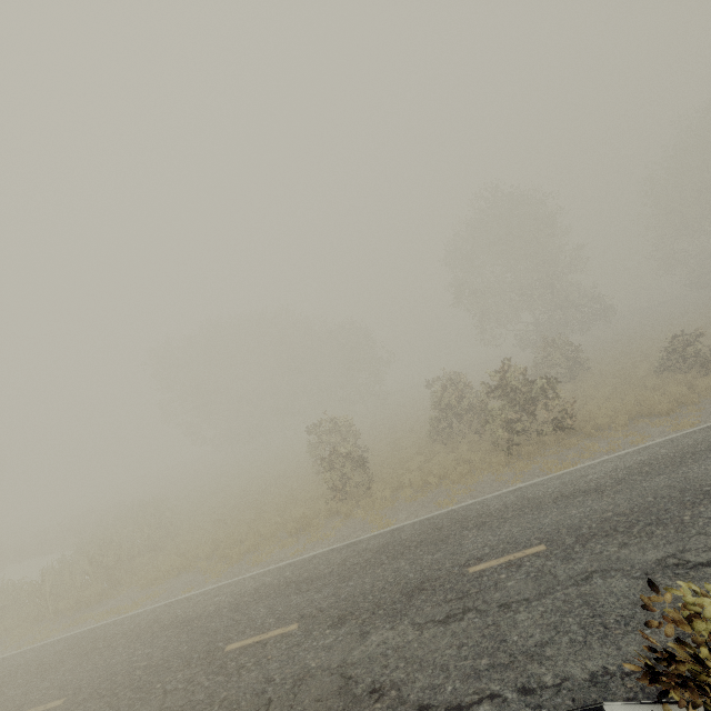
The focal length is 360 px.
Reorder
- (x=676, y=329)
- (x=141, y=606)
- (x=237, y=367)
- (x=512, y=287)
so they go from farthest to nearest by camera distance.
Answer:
(x=237, y=367) > (x=512, y=287) > (x=676, y=329) > (x=141, y=606)

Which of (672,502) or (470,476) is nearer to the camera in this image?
(672,502)

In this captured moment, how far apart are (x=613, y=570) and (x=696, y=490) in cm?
335

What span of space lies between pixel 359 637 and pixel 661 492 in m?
7.61

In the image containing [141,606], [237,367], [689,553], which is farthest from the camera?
[237,367]

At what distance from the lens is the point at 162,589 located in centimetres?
1347

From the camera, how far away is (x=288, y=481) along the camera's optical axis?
22.6 meters

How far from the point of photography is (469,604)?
6.96 meters

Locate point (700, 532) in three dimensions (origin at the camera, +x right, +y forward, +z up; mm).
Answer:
(6550, 6750, -3364)

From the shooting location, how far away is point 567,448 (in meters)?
13.5

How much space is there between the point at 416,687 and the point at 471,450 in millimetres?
12466

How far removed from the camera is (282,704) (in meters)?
6.19

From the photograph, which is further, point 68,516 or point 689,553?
point 68,516

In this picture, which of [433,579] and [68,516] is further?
[68,516]

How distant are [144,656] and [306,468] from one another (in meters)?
16.2

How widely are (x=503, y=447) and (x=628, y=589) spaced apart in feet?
32.5

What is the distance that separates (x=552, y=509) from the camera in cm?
925

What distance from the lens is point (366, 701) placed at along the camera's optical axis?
18.8 feet
